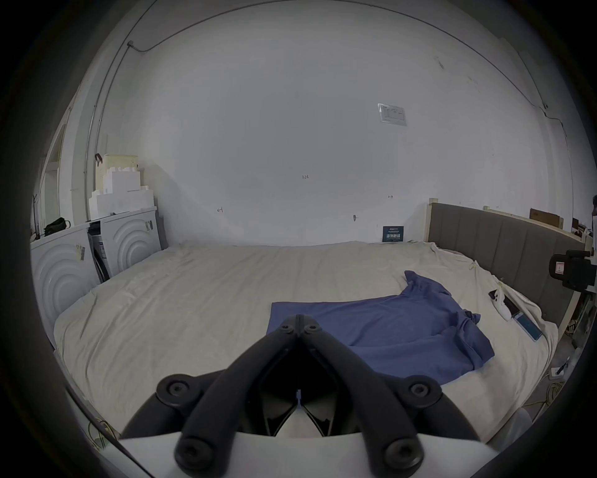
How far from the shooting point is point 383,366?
29.0 centimetres

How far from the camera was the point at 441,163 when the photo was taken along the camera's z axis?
3.342 ft

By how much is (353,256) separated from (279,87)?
4.184 ft

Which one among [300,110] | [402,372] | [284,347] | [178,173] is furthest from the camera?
[178,173]

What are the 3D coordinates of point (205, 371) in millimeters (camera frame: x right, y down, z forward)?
(-200, 283, 272)

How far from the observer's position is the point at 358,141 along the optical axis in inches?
41.38

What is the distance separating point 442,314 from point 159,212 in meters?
1.974

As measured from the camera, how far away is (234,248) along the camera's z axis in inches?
44.68

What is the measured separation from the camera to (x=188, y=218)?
4.141 ft

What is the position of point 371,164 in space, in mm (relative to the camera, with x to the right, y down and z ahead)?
(498, -523, 1086)

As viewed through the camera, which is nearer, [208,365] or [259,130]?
[208,365]

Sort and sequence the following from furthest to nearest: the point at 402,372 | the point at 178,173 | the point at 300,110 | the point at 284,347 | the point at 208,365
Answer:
the point at 178,173 > the point at 300,110 > the point at 208,365 > the point at 402,372 > the point at 284,347

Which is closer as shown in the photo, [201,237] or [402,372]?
[402,372]

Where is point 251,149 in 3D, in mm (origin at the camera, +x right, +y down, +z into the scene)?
(-335, -630, 1107)

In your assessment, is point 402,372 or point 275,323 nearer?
point 402,372

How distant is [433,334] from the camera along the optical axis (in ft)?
1.102

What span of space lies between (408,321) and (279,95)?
4.810 feet

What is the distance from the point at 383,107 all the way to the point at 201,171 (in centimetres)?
145.7

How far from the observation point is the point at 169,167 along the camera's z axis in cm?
115.8

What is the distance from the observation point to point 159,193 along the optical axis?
121.8 centimetres

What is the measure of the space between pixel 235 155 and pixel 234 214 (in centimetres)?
43.7

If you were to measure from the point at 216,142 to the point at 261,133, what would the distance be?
35.2 cm

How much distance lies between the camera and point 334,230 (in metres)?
1.220
